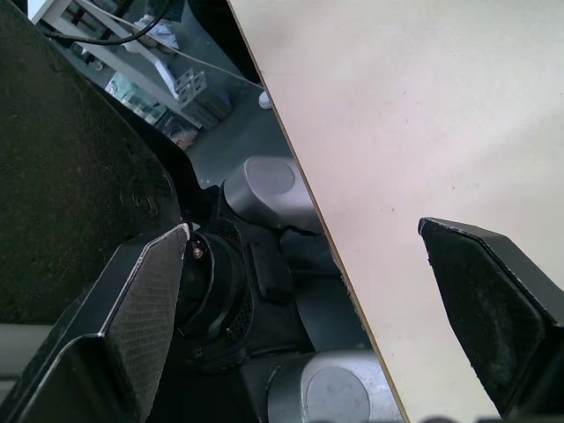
**Question:** For this photo, is point (417, 383) or point (315, 86) closer to the camera? Tell me briefly.
**Answer:** Should be point (417, 383).

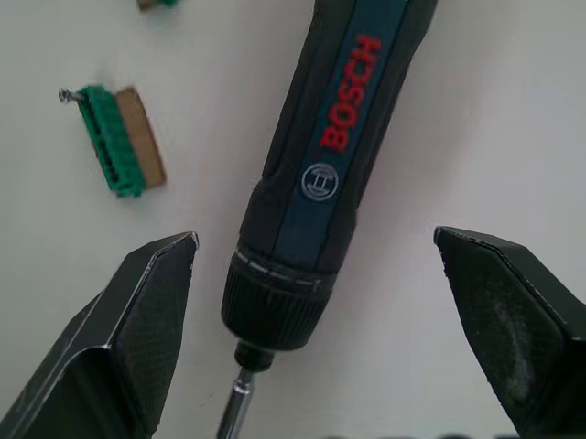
**Question:** For this photo, is point (466, 293) or point (373, 354) closer to the camera? Tell me briefly.
**Answer:** Should be point (466, 293).

